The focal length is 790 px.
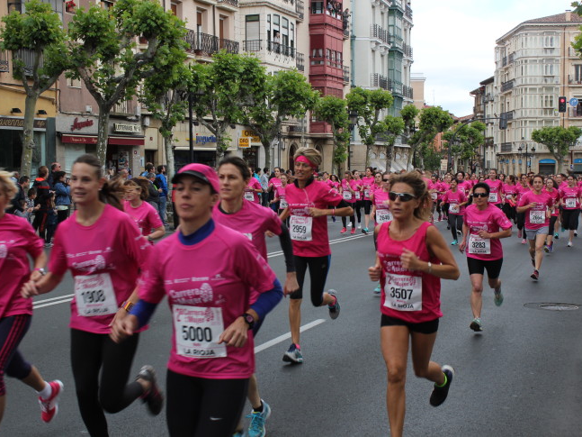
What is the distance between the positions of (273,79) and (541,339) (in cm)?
2949

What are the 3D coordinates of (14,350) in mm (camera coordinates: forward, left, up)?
(5194, 1803, -858)

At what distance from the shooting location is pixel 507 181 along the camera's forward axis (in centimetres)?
2589

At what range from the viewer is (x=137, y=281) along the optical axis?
497 centimetres

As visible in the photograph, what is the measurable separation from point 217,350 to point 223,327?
0.37 ft

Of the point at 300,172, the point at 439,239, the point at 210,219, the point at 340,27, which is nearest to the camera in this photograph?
the point at 210,219

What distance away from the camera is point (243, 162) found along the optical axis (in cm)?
579

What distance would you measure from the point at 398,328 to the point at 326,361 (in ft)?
8.01

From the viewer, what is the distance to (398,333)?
5.30 meters

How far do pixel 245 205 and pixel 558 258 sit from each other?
43.9 ft

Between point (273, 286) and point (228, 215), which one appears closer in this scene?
point (273, 286)

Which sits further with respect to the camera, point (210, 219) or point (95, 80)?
point (95, 80)

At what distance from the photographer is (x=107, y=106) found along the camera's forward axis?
2331cm

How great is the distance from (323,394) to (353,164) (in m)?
60.3

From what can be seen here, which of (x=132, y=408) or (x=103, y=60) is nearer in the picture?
(x=132, y=408)

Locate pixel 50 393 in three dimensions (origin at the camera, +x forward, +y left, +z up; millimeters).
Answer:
(5540, 1674, -1216)

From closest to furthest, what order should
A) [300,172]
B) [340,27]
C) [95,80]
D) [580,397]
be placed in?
[580,397] → [300,172] → [95,80] → [340,27]

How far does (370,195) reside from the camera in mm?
24483

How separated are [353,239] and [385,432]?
53.4 feet

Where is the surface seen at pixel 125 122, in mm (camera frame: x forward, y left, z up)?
(35641, 7429, 4321)

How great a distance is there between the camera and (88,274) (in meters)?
4.81

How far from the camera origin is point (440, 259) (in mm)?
5388

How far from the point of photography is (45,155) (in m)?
30.8
